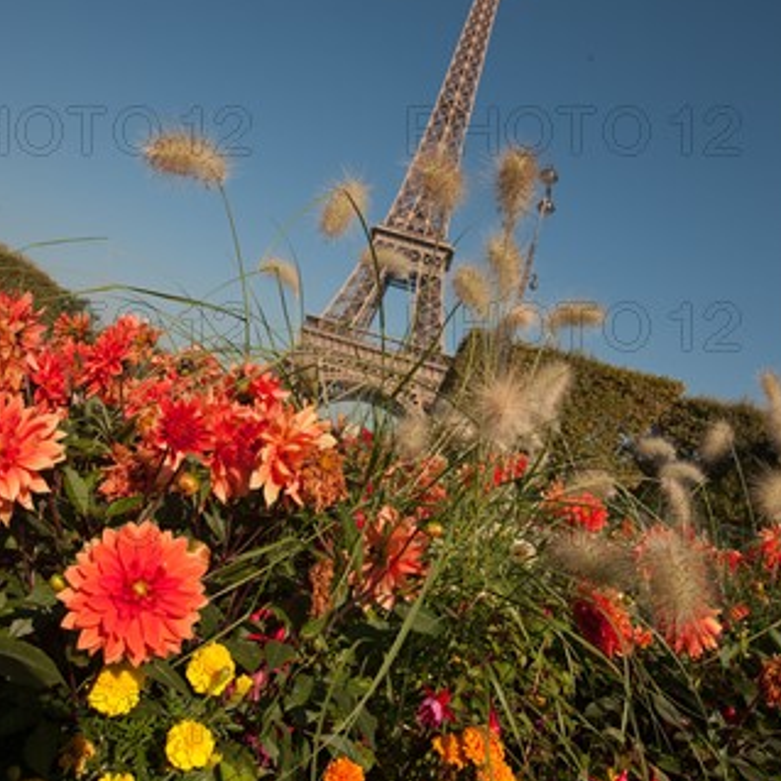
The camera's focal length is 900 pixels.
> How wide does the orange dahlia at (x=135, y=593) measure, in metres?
roughly 0.106 metres
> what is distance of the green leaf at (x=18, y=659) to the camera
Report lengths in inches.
roughly 24.1 inches
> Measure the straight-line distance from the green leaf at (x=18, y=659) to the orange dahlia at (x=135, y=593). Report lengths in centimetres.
roughly 9.1 centimetres
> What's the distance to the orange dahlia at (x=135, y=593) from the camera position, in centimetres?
roughly 61.1 centimetres
